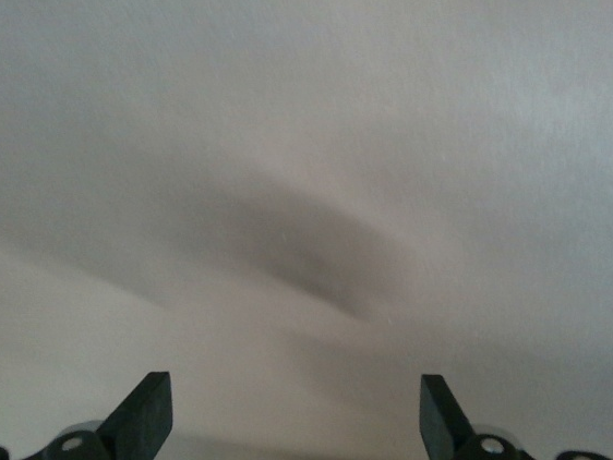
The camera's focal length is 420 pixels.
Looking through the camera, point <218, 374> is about 0.219 m away.
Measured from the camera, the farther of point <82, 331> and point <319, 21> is point <82, 331>.
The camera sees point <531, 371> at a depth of 0.192 m.
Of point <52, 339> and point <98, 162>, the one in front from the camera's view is point <98, 162>.
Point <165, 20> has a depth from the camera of 0.158 m.
